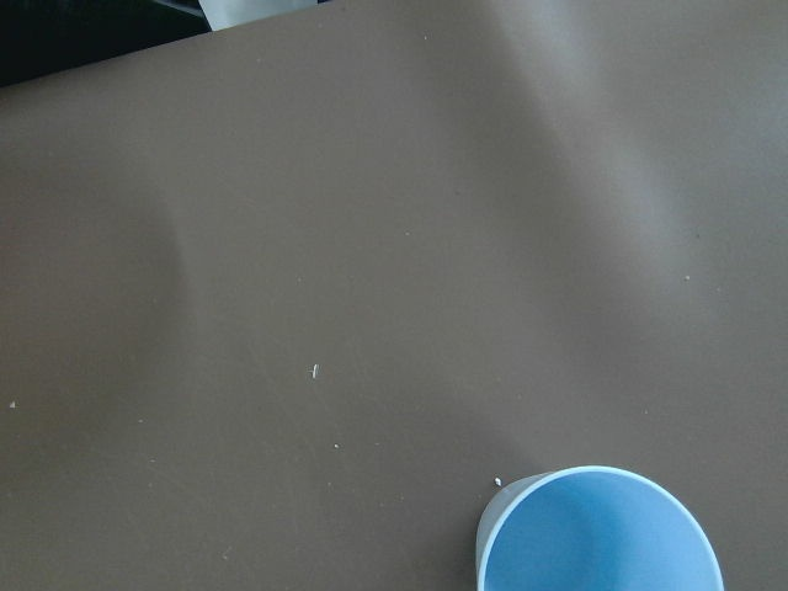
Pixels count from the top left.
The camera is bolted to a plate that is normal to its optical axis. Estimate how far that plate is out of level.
14 deg
